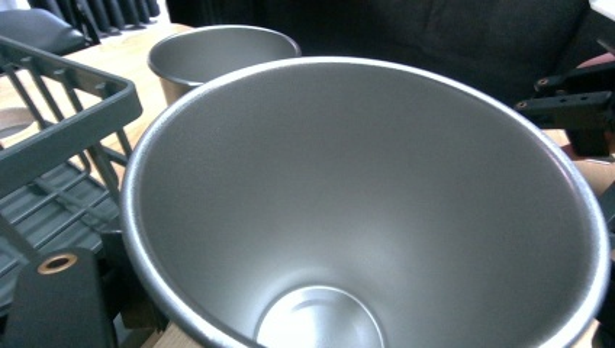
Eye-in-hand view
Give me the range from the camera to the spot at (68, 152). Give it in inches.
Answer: roughly 3.3 inches
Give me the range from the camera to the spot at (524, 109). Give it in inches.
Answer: roughly 8.0 inches
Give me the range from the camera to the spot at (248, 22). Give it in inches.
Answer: roughly 53.8 inches
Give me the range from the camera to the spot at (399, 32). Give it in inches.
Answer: roughly 41.4 inches
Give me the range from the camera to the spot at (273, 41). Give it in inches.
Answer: roughly 7.6 inches
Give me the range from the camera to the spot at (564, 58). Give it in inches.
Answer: roughly 34.1 inches
